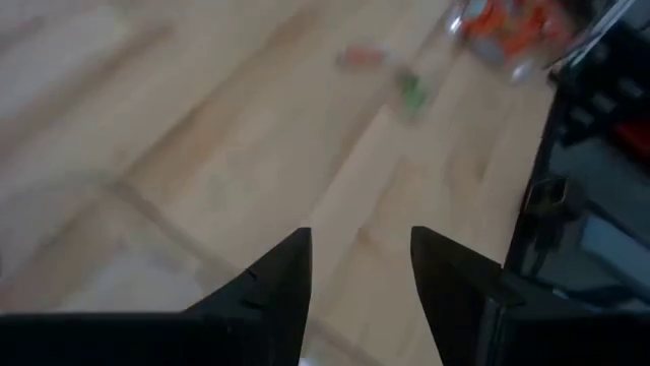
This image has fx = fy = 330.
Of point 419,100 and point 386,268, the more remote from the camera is point 419,100.
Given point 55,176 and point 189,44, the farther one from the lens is point 189,44.
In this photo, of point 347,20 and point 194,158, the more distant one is point 347,20.
